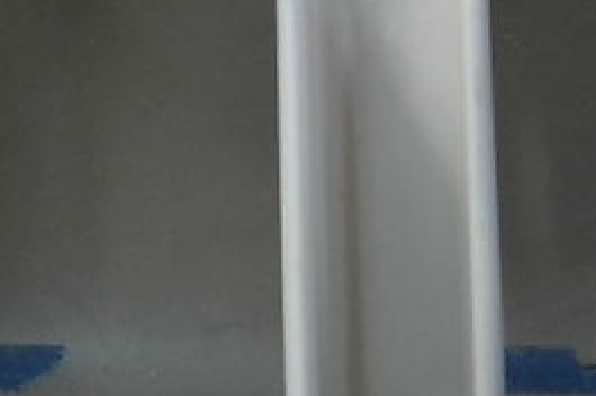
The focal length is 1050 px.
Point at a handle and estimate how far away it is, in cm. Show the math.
Pixel: (387, 165)
Edges: (285, 270), (498, 268)
Span in pixels = sqrt((498 - 285)^2 + (270 - 268)^2) = 213 px
Actual span: about 3.2 cm
Distance from the camera = focal length * actual span / span in pixels = 1050 * 3.2 / 213 = 15.8 cm
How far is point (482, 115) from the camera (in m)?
0.16
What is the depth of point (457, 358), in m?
0.15
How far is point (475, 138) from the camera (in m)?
0.16
